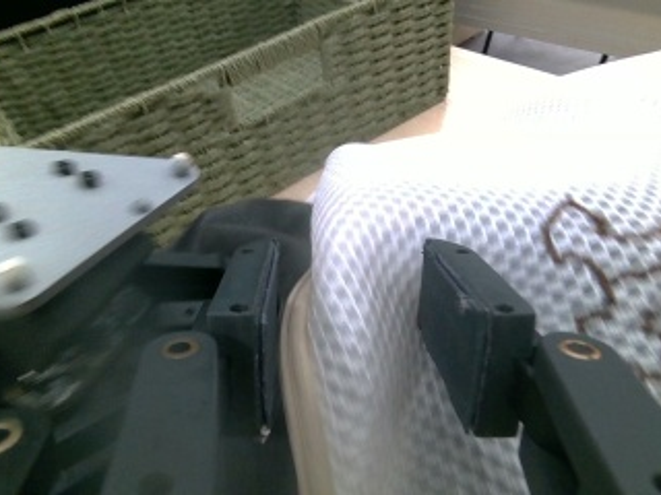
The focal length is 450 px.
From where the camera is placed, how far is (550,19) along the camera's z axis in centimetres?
133.4

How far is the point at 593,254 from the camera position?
117 mm

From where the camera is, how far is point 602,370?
2.59 inches

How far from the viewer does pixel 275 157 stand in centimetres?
35.9

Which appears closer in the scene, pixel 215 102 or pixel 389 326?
pixel 389 326

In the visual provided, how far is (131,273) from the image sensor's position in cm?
11.7

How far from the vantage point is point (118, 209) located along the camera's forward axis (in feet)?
0.34

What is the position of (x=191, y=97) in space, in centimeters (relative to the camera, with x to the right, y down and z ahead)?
(-9.2, -9.9, 29.1)

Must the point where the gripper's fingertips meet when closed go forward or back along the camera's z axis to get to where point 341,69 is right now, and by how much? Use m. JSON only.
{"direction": "forward", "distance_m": 0.244}

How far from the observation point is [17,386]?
118mm

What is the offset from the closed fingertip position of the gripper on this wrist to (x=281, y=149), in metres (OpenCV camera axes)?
(-0.043, -0.087, 0.246)

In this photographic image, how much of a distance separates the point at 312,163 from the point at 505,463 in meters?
0.32

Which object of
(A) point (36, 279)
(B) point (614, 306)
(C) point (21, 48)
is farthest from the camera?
(C) point (21, 48)

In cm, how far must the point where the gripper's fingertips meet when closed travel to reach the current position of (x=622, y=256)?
7.0

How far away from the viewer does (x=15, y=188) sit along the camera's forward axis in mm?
94

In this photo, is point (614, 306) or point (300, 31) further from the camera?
point (300, 31)

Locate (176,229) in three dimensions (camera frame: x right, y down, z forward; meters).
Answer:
(-0.115, -0.013, 0.330)

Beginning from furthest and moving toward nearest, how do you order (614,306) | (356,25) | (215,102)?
(356,25) > (215,102) > (614,306)

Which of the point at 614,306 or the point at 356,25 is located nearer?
the point at 614,306

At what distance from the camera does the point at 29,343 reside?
10.2 cm

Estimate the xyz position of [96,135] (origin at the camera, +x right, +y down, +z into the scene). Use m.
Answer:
(-0.142, -0.068, 0.264)

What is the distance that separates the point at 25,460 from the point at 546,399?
0.07m

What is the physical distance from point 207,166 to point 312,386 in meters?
0.26

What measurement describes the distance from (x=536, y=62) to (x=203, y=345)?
198.5 cm

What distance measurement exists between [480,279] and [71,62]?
50.6 cm

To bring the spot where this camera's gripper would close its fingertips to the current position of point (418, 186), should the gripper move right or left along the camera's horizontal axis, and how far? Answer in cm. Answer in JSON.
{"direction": "right", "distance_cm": 2.2}
